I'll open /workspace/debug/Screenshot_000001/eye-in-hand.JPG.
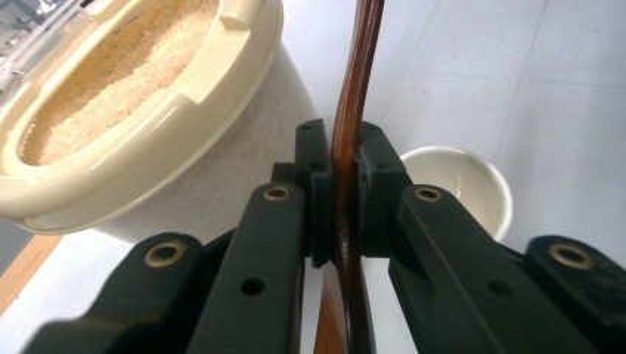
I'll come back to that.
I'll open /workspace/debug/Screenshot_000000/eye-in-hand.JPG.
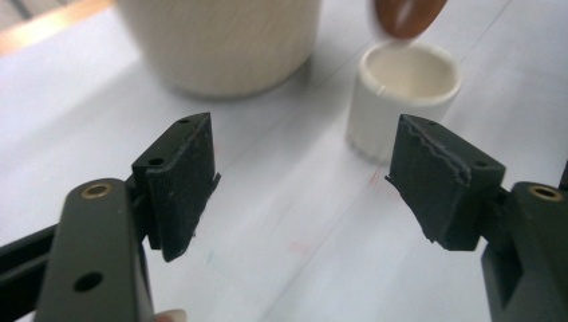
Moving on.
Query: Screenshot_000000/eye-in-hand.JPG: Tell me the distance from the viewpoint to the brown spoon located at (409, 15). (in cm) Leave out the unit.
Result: 18.2
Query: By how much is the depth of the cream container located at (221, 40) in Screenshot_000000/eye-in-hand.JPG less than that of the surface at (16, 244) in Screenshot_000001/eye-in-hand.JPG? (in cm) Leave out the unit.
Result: 20.0
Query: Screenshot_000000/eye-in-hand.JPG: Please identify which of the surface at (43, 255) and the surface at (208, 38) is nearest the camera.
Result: surface at (43, 255)
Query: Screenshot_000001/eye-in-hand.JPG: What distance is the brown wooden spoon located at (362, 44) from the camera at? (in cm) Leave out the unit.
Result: 8.9
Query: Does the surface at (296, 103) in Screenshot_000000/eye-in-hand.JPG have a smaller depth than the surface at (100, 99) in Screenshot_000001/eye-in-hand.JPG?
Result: no
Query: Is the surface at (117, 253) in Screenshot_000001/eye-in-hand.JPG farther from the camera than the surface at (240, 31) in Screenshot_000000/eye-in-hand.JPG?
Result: yes
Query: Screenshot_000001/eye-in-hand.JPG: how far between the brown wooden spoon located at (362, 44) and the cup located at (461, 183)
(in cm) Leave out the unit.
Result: 10.8
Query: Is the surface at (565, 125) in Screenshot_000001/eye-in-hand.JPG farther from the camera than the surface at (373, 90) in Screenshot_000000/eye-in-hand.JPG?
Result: yes
